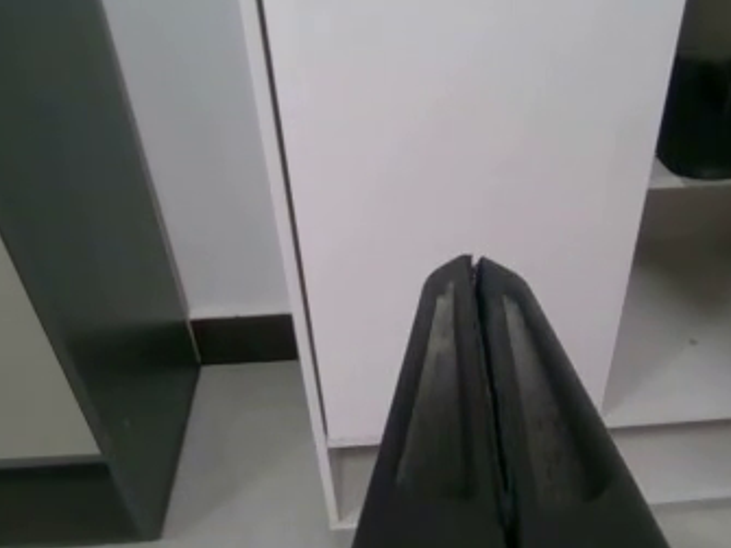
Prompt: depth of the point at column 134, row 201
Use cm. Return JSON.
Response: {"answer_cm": 68.5}

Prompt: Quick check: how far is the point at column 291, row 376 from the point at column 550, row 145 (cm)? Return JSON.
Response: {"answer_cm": 48.3}

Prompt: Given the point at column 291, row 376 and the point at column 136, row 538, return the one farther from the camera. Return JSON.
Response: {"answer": "point at column 291, row 376"}

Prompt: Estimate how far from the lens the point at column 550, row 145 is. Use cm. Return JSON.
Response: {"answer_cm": 43.9}

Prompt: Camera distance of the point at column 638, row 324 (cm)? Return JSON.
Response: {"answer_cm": 68.5}

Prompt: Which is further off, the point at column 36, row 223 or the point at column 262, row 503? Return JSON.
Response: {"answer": "point at column 262, row 503"}

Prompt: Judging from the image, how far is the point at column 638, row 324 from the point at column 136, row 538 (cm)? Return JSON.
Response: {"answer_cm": 51.7}

